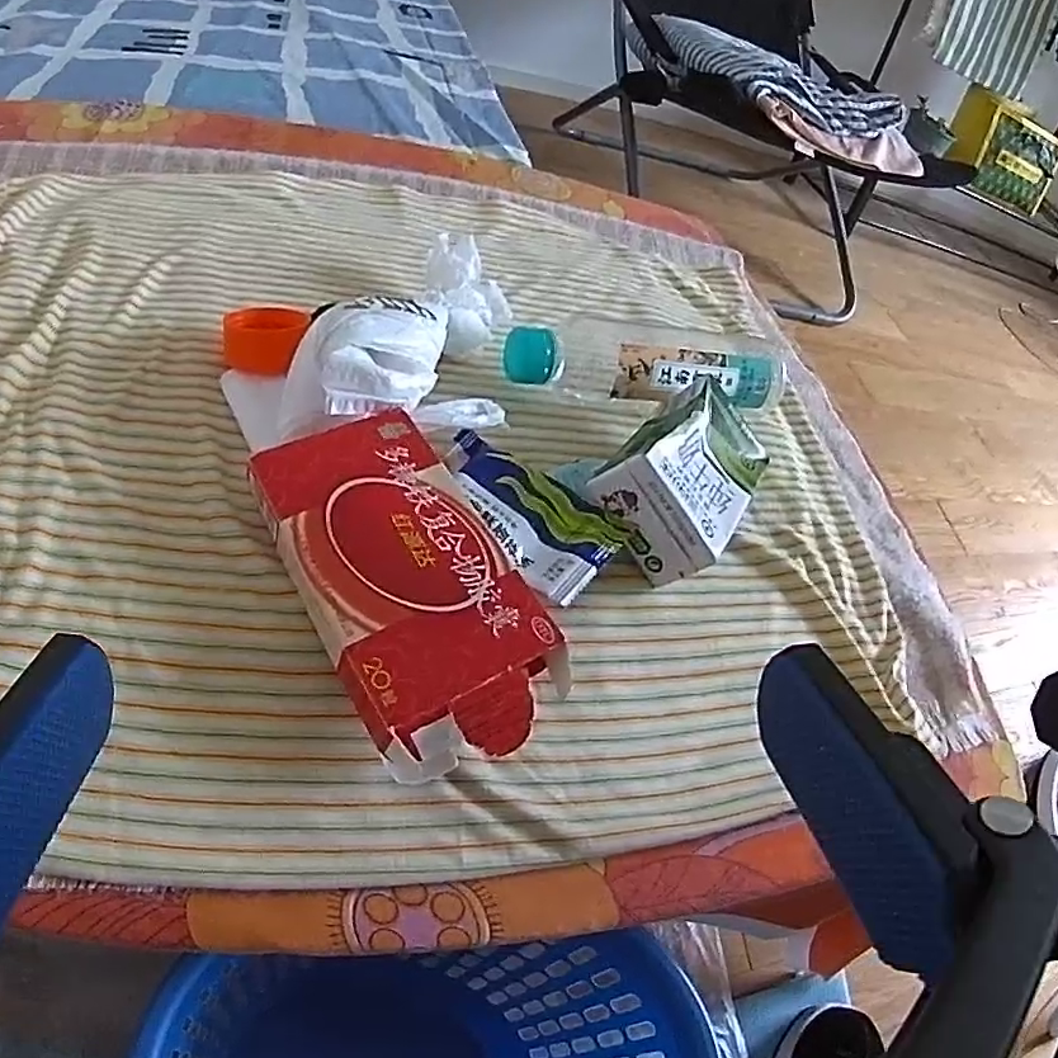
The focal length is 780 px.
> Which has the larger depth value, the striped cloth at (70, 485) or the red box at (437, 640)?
The striped cloth.
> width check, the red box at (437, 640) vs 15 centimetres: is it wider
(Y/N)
N.
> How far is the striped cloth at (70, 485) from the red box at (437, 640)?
17.9 centimetres.
